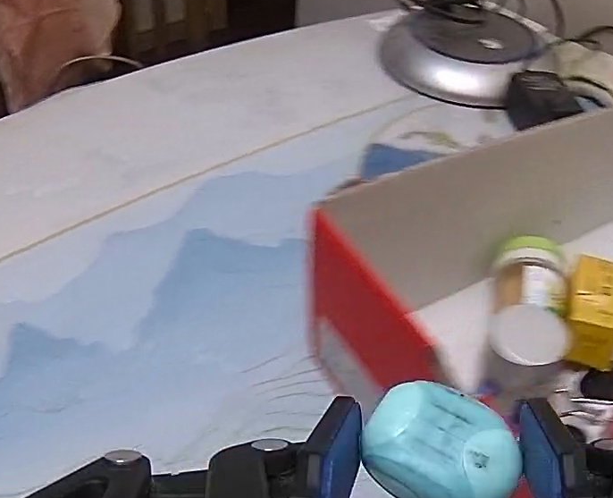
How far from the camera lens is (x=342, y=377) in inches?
13.72

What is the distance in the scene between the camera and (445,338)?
1.276ft

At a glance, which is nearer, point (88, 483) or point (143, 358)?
point (88, 483)

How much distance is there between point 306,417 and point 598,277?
0.629ft

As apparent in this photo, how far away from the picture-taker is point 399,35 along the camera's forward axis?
2.056ft

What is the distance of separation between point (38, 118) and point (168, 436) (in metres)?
0.349

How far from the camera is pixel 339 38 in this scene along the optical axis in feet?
2.202

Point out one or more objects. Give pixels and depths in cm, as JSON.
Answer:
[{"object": "table", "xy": [45, 231], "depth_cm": 45.9}, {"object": "red box", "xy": [372, 316], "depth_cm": 28.6}, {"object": "jar", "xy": [524, 271], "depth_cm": 36.8}, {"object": "turquoise rounded block", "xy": [443, 450], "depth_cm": 13.0}, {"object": "yellow carton", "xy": [597, 311], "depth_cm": 34.8}, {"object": "desk lamp", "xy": [461, 61], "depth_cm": 58.4}]

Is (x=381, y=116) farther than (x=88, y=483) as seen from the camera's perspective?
Yes

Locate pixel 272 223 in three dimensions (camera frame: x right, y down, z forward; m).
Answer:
(-0.024, -0.017, 0.464)

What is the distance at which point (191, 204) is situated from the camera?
479mm

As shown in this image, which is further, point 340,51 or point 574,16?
point 574,16

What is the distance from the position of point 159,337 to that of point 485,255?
206 mm

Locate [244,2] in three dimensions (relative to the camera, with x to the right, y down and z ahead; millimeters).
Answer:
(-269, -955, 2496)

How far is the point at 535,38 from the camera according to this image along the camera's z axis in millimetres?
620

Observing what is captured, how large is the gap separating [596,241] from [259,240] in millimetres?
239

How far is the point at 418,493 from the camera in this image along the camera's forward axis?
0.421 ft

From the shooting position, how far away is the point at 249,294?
16.43 inches
